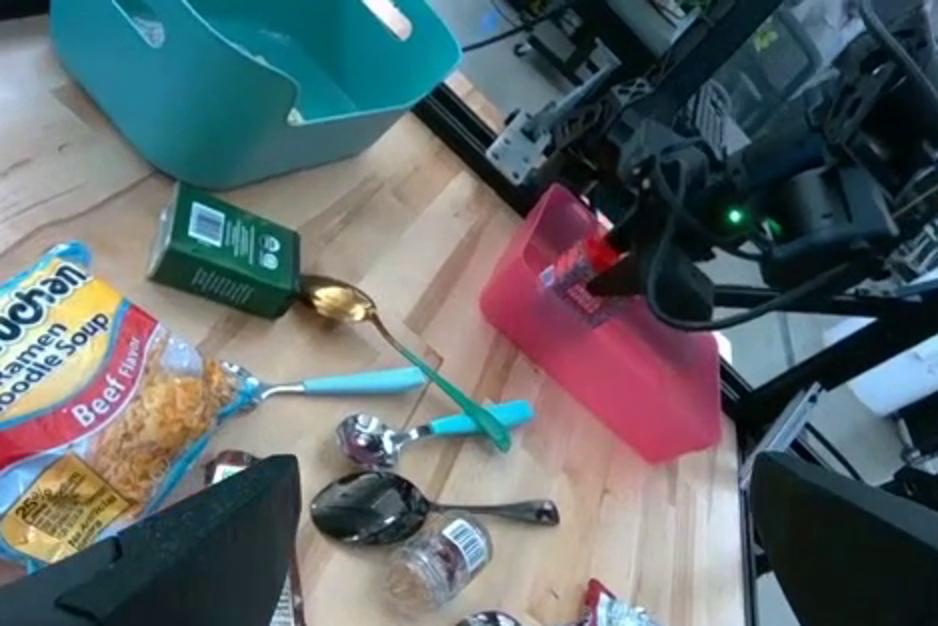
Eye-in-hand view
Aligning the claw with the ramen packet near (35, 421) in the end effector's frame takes 18.4 centimeters to the left and 5.2 centimeters down.
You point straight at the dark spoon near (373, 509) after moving 6.7 centimeters to the left and 15.0 centimeters down.
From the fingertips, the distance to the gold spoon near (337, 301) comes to 34.9 centimeters.
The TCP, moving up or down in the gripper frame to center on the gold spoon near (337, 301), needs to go 5.3 centimeters down.
